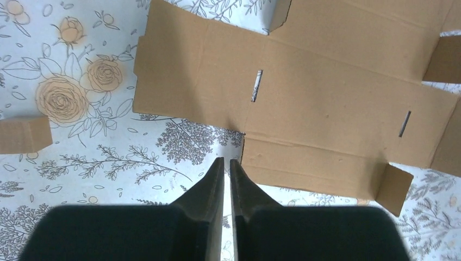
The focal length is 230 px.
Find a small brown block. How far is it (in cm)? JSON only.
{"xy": [24, 130], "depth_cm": 16.9}
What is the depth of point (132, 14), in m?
0.186
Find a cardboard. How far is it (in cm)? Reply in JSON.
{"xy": [343, 116], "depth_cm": 24.0}
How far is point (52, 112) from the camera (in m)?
0.192
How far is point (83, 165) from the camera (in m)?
0.207
